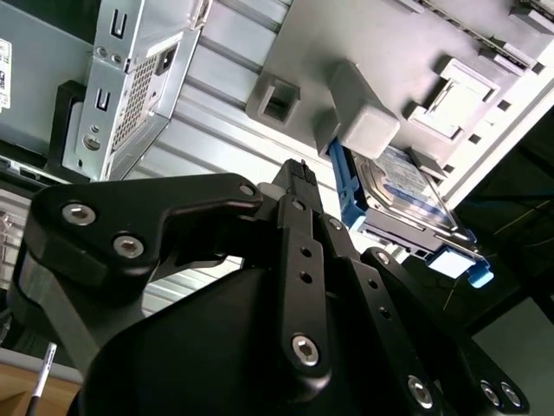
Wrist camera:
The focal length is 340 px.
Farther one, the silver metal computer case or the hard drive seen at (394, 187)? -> hard drive
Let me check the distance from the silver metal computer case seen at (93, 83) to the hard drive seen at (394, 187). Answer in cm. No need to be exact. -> 21
